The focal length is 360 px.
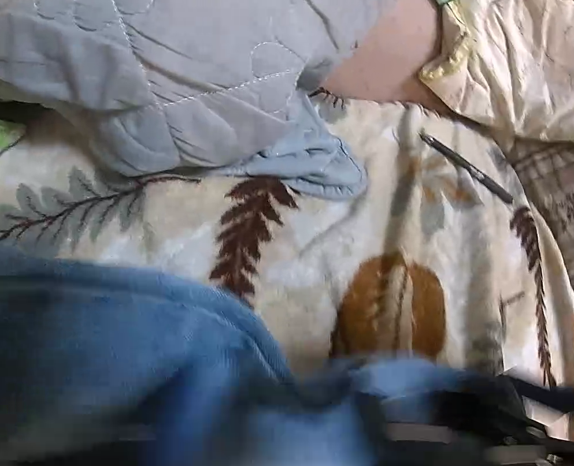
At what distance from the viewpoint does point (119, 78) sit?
0.156 meters

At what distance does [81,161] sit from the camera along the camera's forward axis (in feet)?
0.691

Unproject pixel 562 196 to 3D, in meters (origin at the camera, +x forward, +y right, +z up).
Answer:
(0.394, 0.394, 0.066)

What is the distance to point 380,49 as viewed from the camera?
357 mm

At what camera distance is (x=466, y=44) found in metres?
0.360

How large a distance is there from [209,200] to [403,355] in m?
0.163

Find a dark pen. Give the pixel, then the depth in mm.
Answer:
(467,166), 387 mm

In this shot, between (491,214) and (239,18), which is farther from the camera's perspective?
(491,214)

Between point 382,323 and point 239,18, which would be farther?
point 382,323

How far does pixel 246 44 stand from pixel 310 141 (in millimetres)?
124

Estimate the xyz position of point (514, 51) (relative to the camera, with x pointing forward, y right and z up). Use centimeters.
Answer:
(36.8, 31.4, 26.1)

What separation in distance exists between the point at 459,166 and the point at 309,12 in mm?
276

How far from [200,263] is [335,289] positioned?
88 millimetres

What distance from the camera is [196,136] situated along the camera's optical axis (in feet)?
0.635

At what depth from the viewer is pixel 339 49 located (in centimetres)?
23.7

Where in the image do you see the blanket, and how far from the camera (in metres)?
(313, 235), 0.243 metres

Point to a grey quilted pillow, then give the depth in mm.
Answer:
[128,4], 139 mm

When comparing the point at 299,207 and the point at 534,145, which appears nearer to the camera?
the point at 299,207

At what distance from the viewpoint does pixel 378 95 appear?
0.405 metres

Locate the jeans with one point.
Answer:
(82, 368)

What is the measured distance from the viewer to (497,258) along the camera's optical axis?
0.316 m
